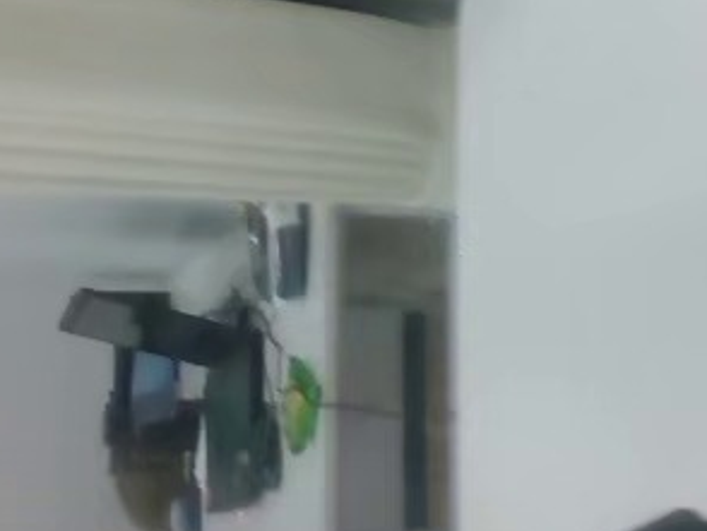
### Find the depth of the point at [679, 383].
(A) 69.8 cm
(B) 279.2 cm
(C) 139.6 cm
A

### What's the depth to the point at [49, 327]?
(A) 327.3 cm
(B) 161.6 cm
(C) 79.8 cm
A

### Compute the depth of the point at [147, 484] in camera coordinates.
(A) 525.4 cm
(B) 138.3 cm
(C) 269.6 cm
C

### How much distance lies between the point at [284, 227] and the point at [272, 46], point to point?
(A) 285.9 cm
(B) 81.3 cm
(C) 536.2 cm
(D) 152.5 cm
B

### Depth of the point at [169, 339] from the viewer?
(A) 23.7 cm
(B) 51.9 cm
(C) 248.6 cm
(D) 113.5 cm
C

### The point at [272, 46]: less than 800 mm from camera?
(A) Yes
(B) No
B

